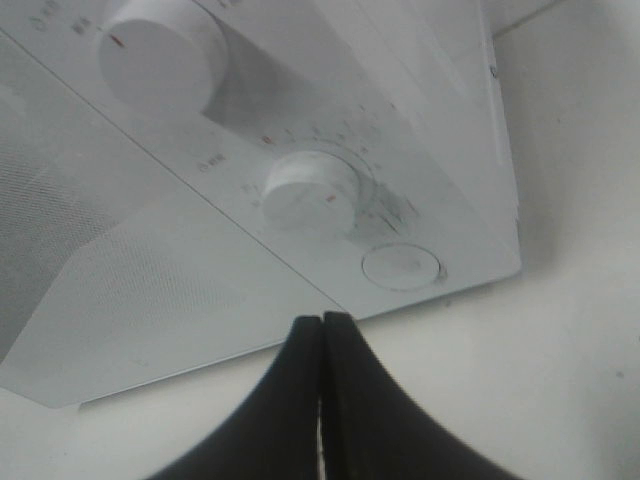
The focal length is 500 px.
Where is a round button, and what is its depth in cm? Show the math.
Location: (400, 266)
Edges: (363, 272), (439, 262)
Apparent size = sqrt((439 - 363)**2 + (272 - 262)**2) = 77 px
Actual size ~ 3.6 cm
Depth = focal length * actual size / apparent size = 500 * 3.6 / 77 = 23.4 cm
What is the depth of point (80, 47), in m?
0.172
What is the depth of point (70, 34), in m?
0.169
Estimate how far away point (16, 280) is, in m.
0.289
